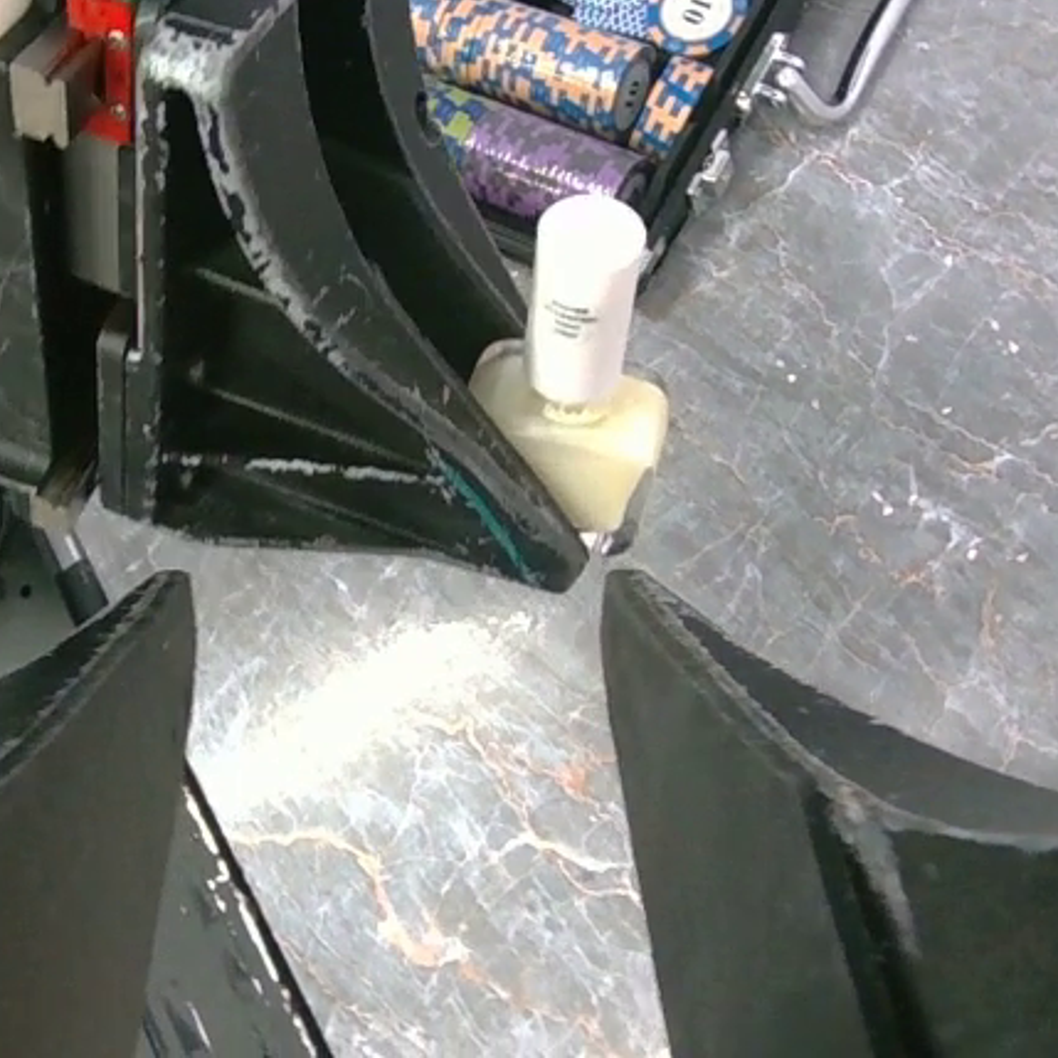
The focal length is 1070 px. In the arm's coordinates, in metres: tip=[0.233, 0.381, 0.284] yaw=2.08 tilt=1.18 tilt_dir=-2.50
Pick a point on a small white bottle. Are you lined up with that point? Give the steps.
Small white bottle: pixel (580, 415)
Spot straight below the gripper: (622, 701)
Gap right in the picture ≈ 0.023 m (measured parallel to the ground, though from here the point appears left of the landing spot)
Gap up in the picture ≈ 0.032 m
Picture right, in the arm's axes = (cos(yaw), sin(yaw)) = (cos(2.08), sin(2.08)) = (-0.487, 0.873)
Picture up, in the arm's axes = (-sin(yaw), cos(yaw)) = (-0.873, -0.487)
Move = gap right × picture right + gap up × picture up = 0.023 × (-0.487, 0.873) + 0.032 × (-0.873, -0.487) = (-0.039, 0.004) m
Goal = tip + move = (0.233, 0.381) + (-0.039, 0.004) = (0.194, 0.385) m
Length of the move = √((-0.039)² + 0.004²) = 0.039 m
Lined up (within 0.02 m)? 0.039 ≥ 0.02, so no
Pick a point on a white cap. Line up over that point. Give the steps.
White cap: pixel (595, 237)
Spot straight below the gripper: (622, 701)
Gap right in the picture ≈ 0.030 m (measured parallel to the ground, though from here the point appears left of the landing spot)
Gap up in the picture ≈ 0.048 m
Picture right, in the arm's axes = (cos(yaw), sin(yaw)) = (cos(2.08), sin(2.08)) = (-0.487, 0.873)
Picture up, in the arm's axes = (-sin(yaw), cos(yaw)) = (-0.873, -0.487)
Move = gap right × picture right + gap up × picture up = 0.030 × (-0.487, 0.873) + 0.048 × (-0.873, -0.487) = (-0.057, 0.003) m
Goal = tip + move = (0.233, 0.381) + (-0.057, 0.003) = (0.176, 0.384) m
Length of the move = √((-0.057)² + 0.003²) = 0.057 m
Lined up before moving (within 0.02 m)? 0.057 ≥ 0.02, so no
